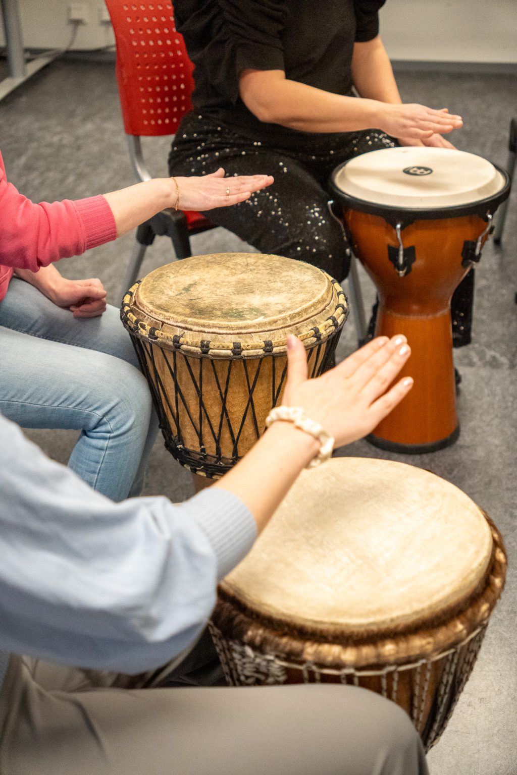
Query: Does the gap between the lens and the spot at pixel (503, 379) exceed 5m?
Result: No.
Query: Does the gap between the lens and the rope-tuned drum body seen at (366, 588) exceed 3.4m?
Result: No.
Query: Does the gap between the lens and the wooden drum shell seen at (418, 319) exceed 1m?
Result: Yes.
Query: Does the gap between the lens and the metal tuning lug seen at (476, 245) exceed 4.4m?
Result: No.
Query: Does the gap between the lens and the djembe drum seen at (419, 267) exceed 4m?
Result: No.
